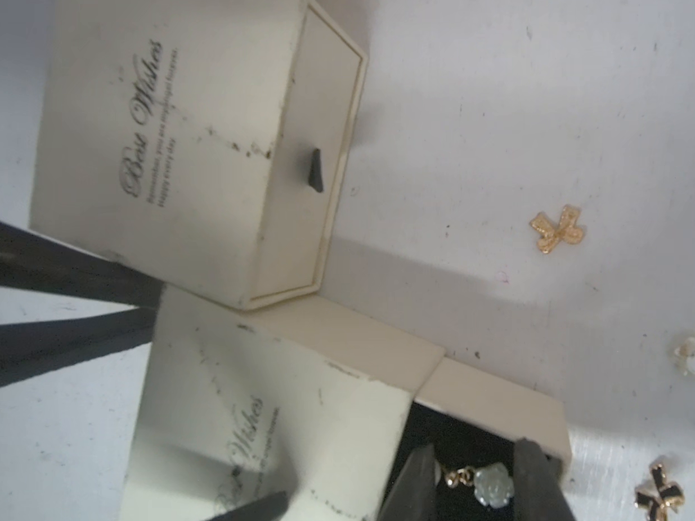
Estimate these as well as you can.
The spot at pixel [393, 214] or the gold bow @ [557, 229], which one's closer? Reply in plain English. Weighing the gold bow @ [557, 229] against the spot at pixel [393, 214] for camera distance, the nearer is the gold bow @ [557, 229].
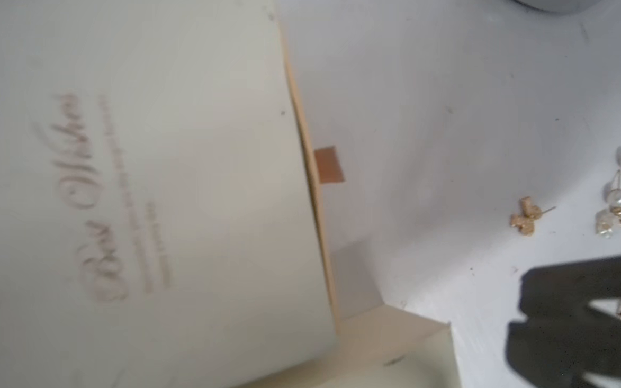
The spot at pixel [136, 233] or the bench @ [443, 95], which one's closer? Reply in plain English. Weighing the bench @ [443, 95] against the spot at pixel [136, 233] for camera distance, the nearer is the spot at pixel [136, 233].
